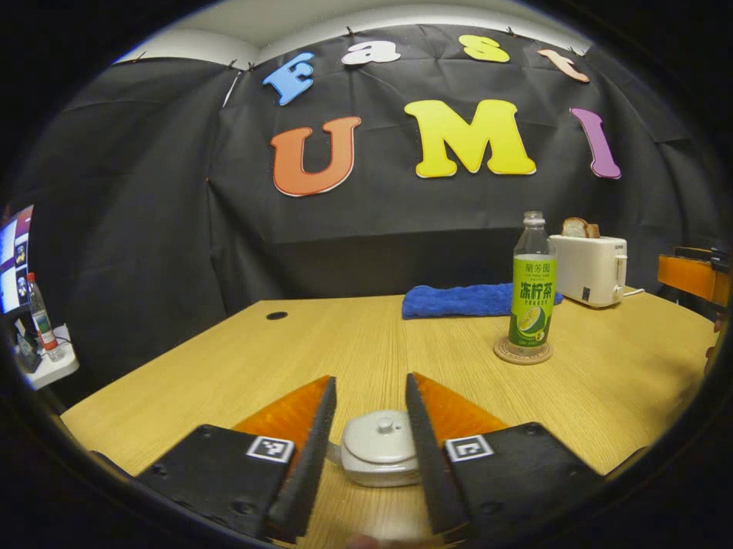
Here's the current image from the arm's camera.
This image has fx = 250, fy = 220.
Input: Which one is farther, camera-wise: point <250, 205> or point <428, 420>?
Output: point <250, 205>
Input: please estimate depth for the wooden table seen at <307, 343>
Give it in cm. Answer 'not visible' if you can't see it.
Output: 39 cm
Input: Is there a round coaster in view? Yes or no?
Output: yes
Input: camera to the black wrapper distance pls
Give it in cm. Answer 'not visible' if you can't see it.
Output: not visible
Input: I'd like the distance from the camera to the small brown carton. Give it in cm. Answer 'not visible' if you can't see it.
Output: not visible
